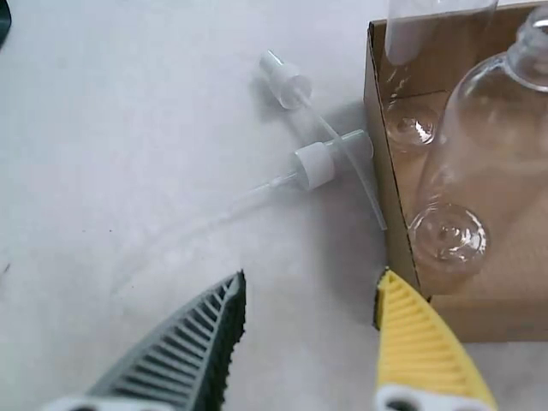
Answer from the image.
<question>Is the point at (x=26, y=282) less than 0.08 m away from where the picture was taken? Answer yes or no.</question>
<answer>no</answer>
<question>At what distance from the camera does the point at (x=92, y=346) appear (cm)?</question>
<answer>15.9 cm</answer>
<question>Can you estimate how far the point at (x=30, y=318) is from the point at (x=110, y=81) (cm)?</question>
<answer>13.1 cm</answer>
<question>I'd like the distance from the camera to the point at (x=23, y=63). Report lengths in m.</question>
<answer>0.234 m</answer>
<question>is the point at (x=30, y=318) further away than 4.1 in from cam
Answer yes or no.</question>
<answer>yes</answer>
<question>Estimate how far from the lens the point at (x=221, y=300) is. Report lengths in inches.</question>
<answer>4.2 in</answer>
